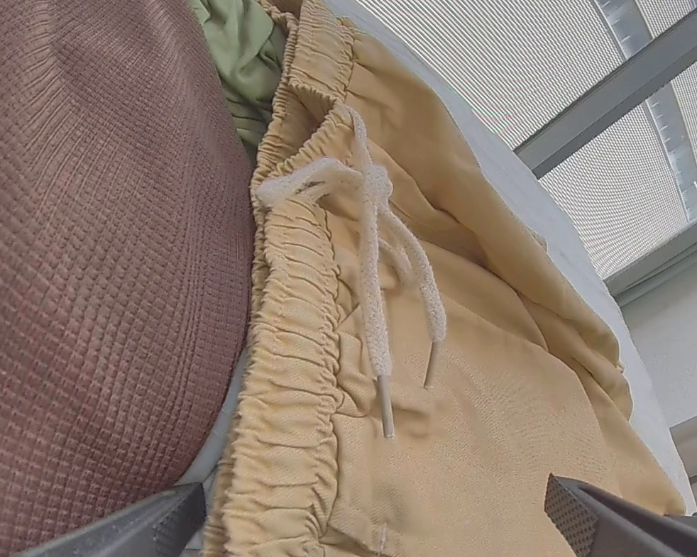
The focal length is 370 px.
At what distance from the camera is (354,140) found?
0.475 feet

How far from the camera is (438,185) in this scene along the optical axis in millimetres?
188

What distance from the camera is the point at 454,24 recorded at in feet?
3.375

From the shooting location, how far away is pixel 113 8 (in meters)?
0.094

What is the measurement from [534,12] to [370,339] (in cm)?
139.4

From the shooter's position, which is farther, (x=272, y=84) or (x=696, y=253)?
(x=696, y=253)

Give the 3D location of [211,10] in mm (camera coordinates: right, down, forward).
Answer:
(-68, -132, 153)

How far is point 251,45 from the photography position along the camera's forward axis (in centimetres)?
16.3

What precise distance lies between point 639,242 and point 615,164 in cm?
57.7

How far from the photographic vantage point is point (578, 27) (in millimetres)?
1019

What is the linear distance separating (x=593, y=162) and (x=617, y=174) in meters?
0.150

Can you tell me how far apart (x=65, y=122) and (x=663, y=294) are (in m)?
2.390

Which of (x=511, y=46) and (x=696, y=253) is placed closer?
(x=511, y=46)

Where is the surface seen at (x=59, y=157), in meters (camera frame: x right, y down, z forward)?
(-0.059, -0.026, 0.063)

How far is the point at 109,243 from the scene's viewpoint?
0.068m

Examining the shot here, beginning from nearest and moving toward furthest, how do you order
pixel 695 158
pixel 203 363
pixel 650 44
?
pixel 203 363 → pixel 650 44 → pixel 695 158

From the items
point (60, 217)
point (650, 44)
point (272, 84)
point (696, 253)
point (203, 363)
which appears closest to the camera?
point (60, 217)

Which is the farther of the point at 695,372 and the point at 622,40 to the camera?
the point at 695,372

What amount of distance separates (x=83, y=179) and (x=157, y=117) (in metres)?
0.040

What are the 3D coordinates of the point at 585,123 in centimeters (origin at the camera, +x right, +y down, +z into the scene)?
(91.1, -61.9, 121.7)

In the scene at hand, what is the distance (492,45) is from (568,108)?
0.457 meters

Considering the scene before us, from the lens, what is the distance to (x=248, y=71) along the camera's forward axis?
0.161 metres

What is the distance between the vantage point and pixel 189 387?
75mm
